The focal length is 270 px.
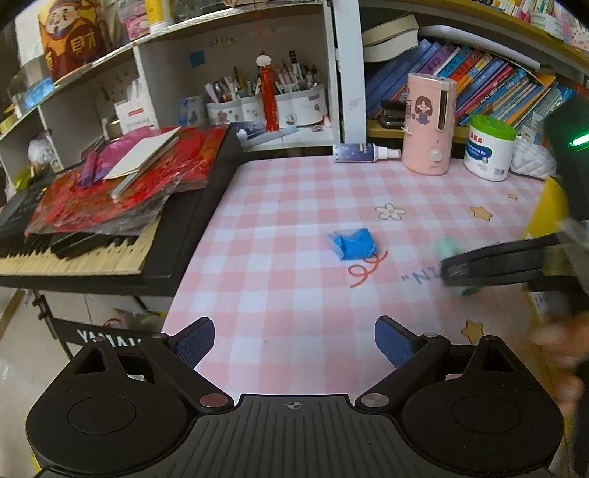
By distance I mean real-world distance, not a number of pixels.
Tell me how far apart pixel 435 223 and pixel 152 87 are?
0.605 m

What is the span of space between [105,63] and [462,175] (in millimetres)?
804

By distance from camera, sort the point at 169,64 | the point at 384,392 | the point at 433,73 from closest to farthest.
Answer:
the point at 384,392 < the point at 433,73 < the point at 169,64

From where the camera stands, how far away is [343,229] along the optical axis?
0.324 m

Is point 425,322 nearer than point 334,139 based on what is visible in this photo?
Yes

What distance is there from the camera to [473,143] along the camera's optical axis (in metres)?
0.372

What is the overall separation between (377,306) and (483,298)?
0.375ft

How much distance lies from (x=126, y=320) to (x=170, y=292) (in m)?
1.018

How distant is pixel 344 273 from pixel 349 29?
376 millimetres

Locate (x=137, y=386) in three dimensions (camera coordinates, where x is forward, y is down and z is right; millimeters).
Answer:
(59, 36, -43)

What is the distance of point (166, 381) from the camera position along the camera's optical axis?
0.069m

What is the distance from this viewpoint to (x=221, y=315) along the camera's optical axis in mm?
252

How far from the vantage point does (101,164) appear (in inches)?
16.72

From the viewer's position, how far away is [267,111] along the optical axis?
1.406 feet

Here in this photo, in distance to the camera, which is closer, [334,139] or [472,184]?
[472,184]

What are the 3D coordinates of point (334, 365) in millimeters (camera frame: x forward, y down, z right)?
(205, 88, 31)

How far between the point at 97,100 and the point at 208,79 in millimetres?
434

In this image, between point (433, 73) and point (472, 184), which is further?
point (433, 73)

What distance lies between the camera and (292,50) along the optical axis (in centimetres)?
55.1

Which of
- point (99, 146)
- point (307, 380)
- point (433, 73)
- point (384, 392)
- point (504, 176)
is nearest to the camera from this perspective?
point (384, 392)

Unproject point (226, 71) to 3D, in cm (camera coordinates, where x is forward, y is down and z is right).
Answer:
(61.1, -49.6, -18.7)

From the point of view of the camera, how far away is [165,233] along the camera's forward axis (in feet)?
1.063

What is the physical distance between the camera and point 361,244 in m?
0.272
